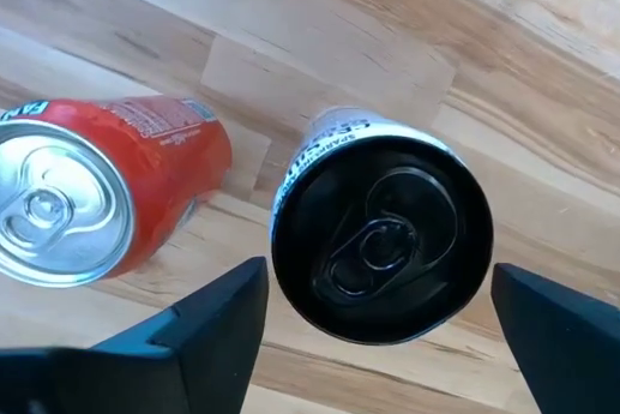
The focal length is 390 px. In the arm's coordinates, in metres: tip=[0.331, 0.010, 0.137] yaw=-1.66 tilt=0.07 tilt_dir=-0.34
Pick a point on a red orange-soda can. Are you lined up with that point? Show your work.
Red orange-soda can: at (76, 185)
Going straight down, the gripper lands at: (389, 271)
Gap right in the picture ≈ -0.097 m
Gap up in the picture ≈ 0.021 m
Picture right, in the arm's axes = (cos(yaw), sin(yaw)) = (cos(-1.66), sin(-1.66)) = (-0.089, -0.996)
Picture up, in the arm's axes = (-sin(yaw), cos(yaw)) = (0.996, -0.089)
Move = gap right × picture right + gap up × picture up = -0.097 × (-0.089, -0.996) + 0.021 × (0.996, -0.089) = (0.030, 0.095) m
Goal = tip + move = (0.331, 0.010) + (0.030, 0.095) = (0.361, 0.105) m
Distance to move = √(0.030² + 0.095²) = 0.100 m
Lined up (within 0.02 m)? 0.100 ≥ 0.02, so no
